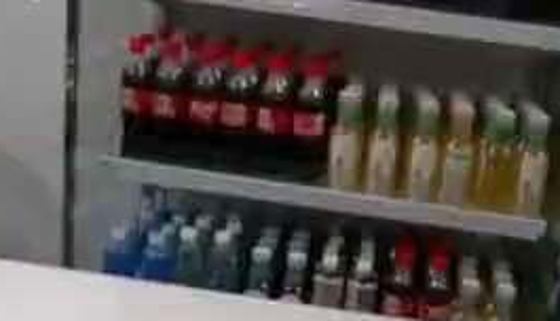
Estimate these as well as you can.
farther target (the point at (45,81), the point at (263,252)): the point at (45,81)
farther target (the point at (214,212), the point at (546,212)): the point at (214,212)
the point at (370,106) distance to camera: 4.6 feet
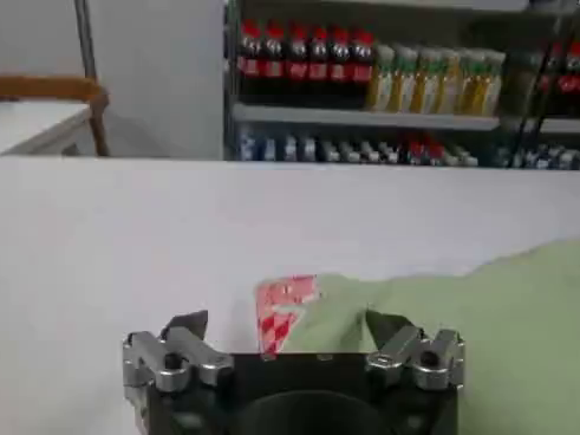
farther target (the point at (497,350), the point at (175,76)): the point at (175,76)
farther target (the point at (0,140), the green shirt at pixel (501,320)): the point at (0,140)
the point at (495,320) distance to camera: 1.0 feet
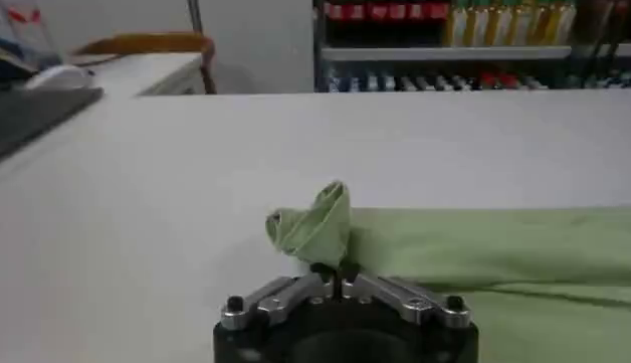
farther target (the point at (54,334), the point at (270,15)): the point at (270,15)
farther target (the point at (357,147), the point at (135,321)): the point at (357,147)
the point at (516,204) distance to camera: 1.0 feet
